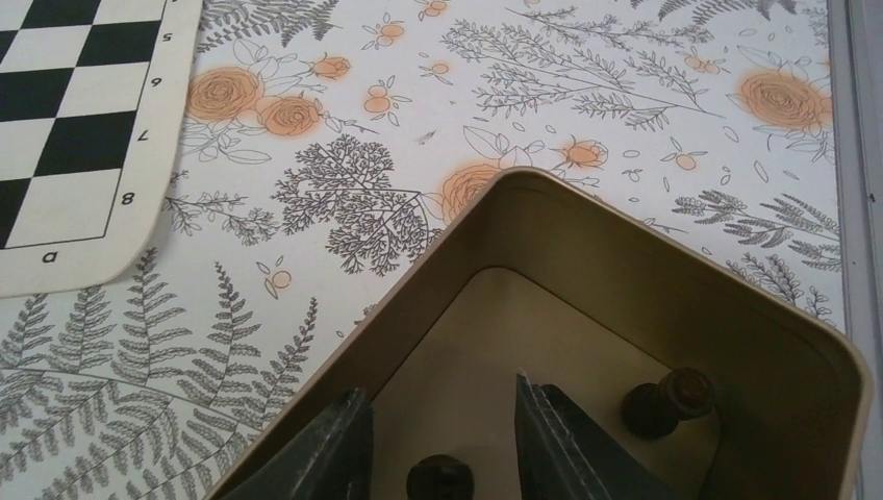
To reach the board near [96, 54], the hand has to go left.
To grasp the small tan box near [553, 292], the jaws have to slide right.
Along the gripper's pointing direction, the board lies ahead of the fingertips by 18.1 cm.
To center on the floral cloth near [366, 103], the arm must translate left.
Along the gripper's pointing direction, the small tan box lies ahead of the fingertips by 7.6 cm.
In the wrist view, the vertical jog that puts the tool tip in line with the board is 6.6 cm up.
